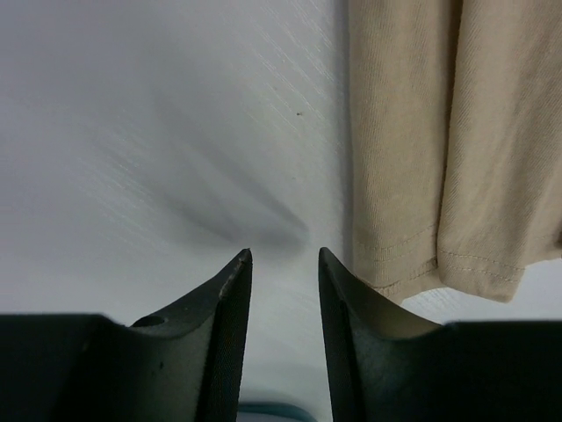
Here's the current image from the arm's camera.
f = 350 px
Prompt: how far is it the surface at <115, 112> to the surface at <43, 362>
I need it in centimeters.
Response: Approx. 10 cm

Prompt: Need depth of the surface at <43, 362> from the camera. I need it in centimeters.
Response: Approx. 3 cm

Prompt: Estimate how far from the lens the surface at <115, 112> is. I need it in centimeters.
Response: Approx. 12 cm

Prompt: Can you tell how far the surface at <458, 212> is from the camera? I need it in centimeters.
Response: Approx. 16 cm

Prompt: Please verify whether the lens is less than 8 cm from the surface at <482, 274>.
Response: No

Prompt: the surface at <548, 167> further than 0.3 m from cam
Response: No

